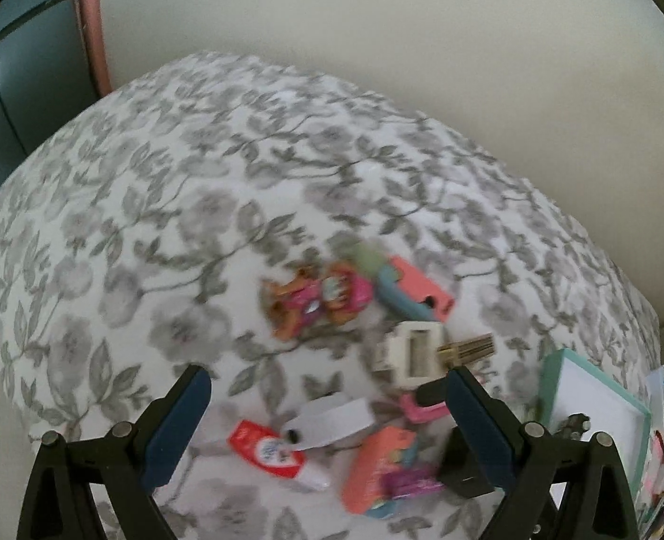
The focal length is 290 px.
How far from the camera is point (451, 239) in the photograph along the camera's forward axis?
29.6 cm

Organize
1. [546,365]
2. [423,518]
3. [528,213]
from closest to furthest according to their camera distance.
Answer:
[423,518] < [546,365] < [528,213]

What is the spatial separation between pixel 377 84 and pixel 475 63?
19.0 centimetres

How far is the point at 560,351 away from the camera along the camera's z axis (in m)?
0.218

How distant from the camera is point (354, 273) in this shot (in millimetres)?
215

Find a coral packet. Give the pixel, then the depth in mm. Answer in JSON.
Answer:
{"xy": [384, 468], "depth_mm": 161}

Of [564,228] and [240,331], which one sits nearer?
[240,331]

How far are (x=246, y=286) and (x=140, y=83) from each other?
576 mm

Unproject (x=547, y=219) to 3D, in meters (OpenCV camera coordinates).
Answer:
(0.335, -0.083, 0.357)

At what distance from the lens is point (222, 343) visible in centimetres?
20.9

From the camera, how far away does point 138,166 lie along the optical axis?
29.5cm

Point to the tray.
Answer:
(597, 407)

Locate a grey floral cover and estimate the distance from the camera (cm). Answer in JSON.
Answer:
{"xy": [147, 227], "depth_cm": 25.2}

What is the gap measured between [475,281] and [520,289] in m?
0.067

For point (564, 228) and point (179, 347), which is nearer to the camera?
point (179, 347)

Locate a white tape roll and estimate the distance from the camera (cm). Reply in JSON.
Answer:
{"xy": [332, 419], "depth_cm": 15.4}

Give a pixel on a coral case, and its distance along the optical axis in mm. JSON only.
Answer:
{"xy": [422, 288], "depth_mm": 239}

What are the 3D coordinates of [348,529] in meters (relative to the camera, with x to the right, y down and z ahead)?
(0.014, 0.189, 0.150)

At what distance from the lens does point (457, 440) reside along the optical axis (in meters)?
0.176

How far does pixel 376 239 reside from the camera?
0.280 metres

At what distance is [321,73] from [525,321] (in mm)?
538

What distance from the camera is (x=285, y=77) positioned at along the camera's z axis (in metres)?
0.449

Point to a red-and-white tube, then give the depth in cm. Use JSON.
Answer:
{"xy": [275, 454], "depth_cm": 15.8}
